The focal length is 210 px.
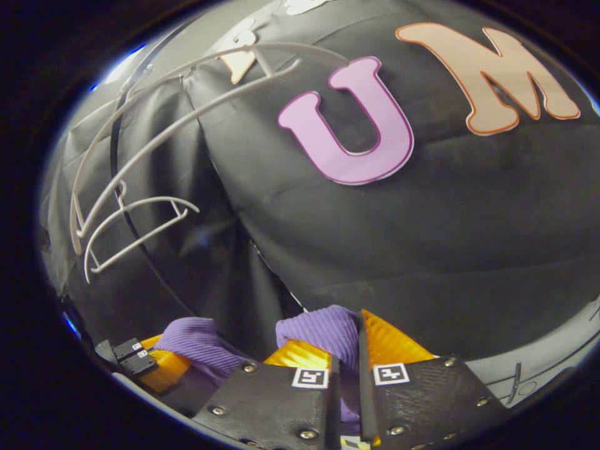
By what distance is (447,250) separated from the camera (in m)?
0.346

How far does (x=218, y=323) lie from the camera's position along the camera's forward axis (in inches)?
19.39

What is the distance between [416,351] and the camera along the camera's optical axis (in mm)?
68

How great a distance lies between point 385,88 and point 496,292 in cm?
59.0

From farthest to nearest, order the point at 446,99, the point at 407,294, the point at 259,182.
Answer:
1. the point at 259,182
2. the point at 407,294
3. the point at 446,99

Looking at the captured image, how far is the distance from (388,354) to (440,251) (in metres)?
0.389

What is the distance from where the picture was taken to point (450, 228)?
0.327 metres

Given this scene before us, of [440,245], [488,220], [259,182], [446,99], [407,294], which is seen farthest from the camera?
[259,182]

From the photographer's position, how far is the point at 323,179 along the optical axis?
462mm

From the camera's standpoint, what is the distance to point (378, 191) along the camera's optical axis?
39.5cm

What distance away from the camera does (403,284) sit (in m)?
0.434

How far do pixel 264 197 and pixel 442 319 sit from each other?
2.155 ft

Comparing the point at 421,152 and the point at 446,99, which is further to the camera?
the point at 421,152

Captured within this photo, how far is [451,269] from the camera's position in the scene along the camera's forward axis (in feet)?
1.149

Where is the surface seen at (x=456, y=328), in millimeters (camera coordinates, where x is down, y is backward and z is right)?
(354, -377, 440)

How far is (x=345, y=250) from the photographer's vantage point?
491 mm

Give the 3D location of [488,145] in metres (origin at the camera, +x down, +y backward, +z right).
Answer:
(-0.170, -0.210, 0.322)

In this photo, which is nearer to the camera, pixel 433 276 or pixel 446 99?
pixel 446 99

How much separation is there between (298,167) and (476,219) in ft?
1.424

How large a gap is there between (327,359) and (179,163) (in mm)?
710

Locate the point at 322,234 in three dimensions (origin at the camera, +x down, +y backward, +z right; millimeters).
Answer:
(27, -512, 58)

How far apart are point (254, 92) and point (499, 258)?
80.4 cm

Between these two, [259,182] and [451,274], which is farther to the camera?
[259,182]
